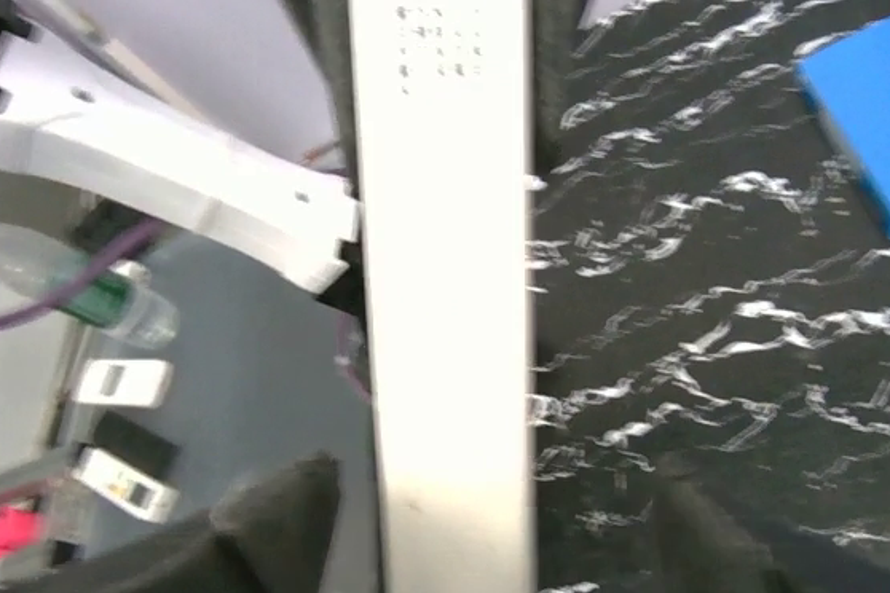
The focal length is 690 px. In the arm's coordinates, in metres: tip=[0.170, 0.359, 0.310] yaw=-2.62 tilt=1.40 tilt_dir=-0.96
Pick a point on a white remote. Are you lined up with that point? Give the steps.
White remote: at (437, 45)
Spot straight below the gripper: (489, 468)
Error right in the image ≈ 0.025 m, ignoring height (the point only appears left of the landing spot because of the viewpoint)
Error up in the image ≈ 0.047 m
Image right, in the arm's axes = (cos(yaw), sin(yaw)) = (cos(-2.62), sin(-2.62)) = (-0.867, -0.498)
Image up, in the arm's axes = (-sin(yaw), cos(yaw)) = (0.498, -0.867)
Move = error right × image right + error up × image up = 0.025 × (-0.867, -0.498) + 0.047 × (0.498, -0.867) = (0.002, -0.053) m
Goal = tip + move = (0.170, 0.359) + (0.002, -0.053) = (0.172, 0.306) m
Length of the move = √(0.002² + (-0.053)²) = 0.053 m
Lined up (within 0.02 m)? 0.053 ≥ 0.02, so no
